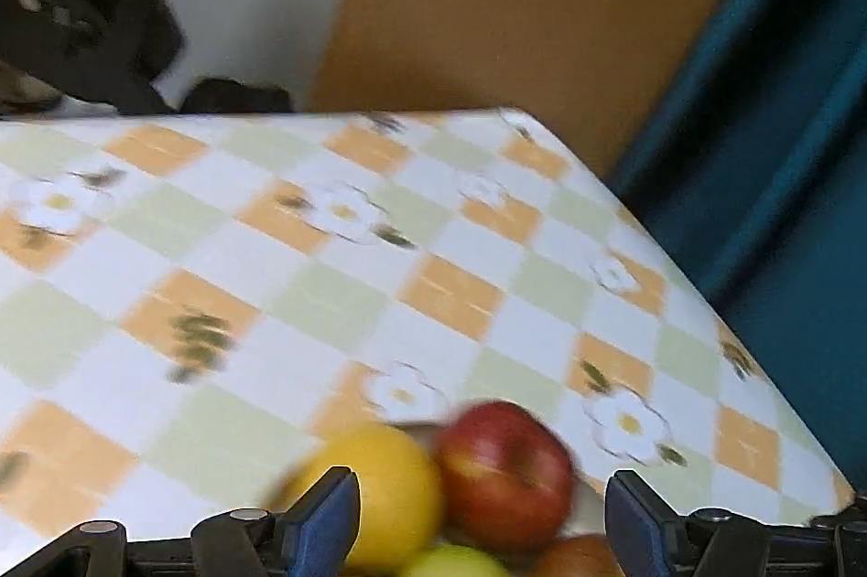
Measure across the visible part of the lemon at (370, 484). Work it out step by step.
True size ≈ 5.2 cm
Edges: (337, 435), (416, 553)
Apparent size = √((416 − 337)² + (553 − 435)²) = 142 px
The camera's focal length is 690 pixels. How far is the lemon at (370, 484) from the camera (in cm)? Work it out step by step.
Depth = focal length × true size ÷ apparent size = 690 × 5.2 ÷ 142 = 25.3 cm
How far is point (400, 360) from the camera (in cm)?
35.6
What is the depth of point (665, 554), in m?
0.103
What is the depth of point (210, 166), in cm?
40.2
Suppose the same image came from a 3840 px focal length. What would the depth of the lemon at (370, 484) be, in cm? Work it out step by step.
Depth = focal length × true size ÷ apparent size = 3840 × 5.2 ÷ 142 = 140.6 cm
